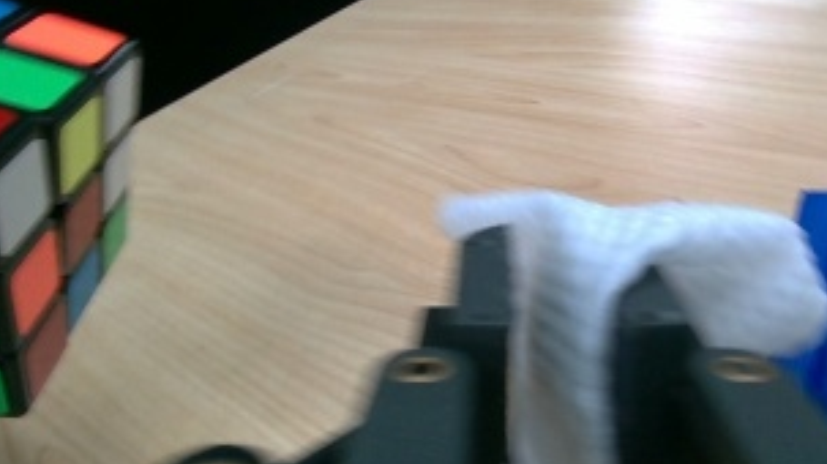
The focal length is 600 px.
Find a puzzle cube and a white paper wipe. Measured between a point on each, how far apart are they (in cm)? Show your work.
Puzzle cube: pixel (31, 75), depth ≈ 9.9 cm
White paper wipe: pixel (730, 255), depth ≈ 10.1 cm
Offset in the image plane ≈ 12.2 cm
Depth offset = 10.1 − 9.9 = 0.2 cm
Total distance = √(offset in the image plane² + depth offset²) = √(12.2² + 0.2²) = 12.2 cm
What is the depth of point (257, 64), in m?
0.51
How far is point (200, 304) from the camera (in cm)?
27.2
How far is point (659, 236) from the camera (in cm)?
9.6
